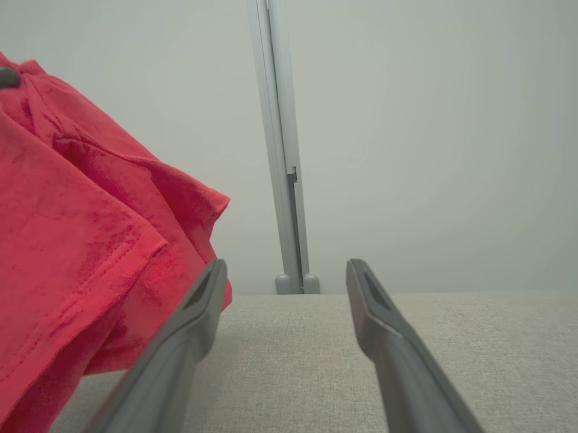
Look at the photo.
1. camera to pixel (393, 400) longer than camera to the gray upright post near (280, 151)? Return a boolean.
False
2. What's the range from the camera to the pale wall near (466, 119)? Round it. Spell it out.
Fifty-seven centimetres
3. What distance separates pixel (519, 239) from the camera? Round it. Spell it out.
Sixty-one centimetres
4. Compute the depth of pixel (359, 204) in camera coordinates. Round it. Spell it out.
Sixty-five centimetres
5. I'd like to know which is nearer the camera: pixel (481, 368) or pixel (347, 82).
Pixel (481, 368)
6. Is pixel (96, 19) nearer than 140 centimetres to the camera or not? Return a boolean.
True
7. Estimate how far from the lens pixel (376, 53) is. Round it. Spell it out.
Fifty-seven centimetres
